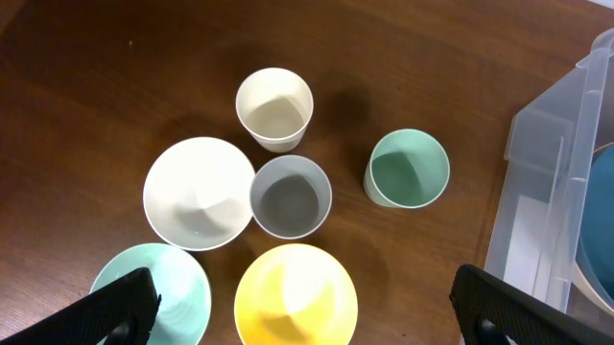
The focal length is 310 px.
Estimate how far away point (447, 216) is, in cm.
37.3
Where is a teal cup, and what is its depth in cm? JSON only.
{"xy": [408, 168], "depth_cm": 37.0}
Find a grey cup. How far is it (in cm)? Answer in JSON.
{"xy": [291, 195], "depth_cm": 36.9}
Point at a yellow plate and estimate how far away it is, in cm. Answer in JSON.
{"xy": [295, 300], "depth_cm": 34.7}
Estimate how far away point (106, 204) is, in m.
0.37
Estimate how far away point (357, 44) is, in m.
0.42
